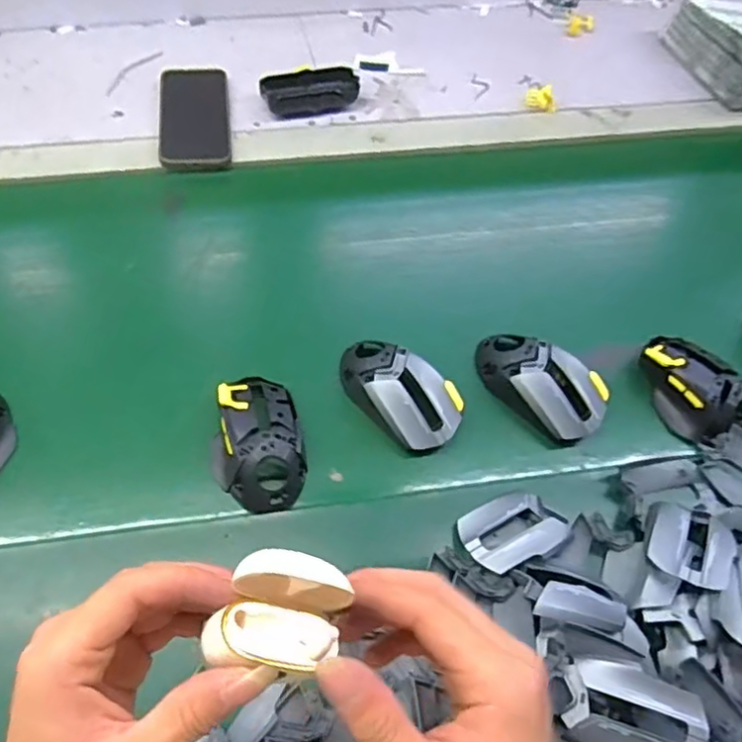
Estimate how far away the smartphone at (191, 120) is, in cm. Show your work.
Edge pixels: (195, 69), (195, 170)
Physical size across the view ≈ 11.4 cm
Size in pixels = 170 - 69 = 101 px
Focal length ≈ 640 px
Depth = focal length * physical size / size in pixels = 640 * 11.4 / 101 = 72.2 cm
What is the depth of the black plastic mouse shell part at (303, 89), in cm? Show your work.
Edge pixels: (260, 95), (359, 79)
Physical size across the view ≈ 11.5 cm
Size in pixels = sqrt((359 - 260)^2 + (95 - 79)^2) = 100 px
Depth = focal length * physical size / size in pixels = 640 * 11.5 / 100 = 73.6 cm
